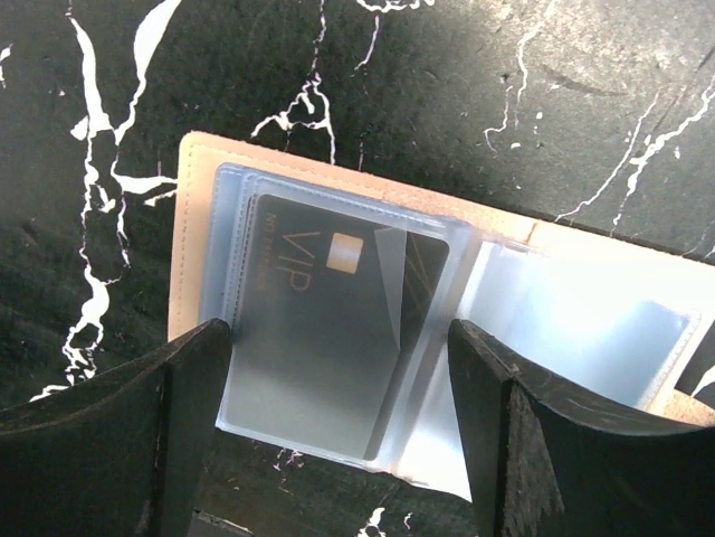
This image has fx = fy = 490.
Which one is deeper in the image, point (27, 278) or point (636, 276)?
point (27, 278)

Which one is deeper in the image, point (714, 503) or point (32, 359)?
point (32, 359)

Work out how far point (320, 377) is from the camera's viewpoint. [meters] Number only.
0.157

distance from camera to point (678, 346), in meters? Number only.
0.143

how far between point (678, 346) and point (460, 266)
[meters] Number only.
0.071

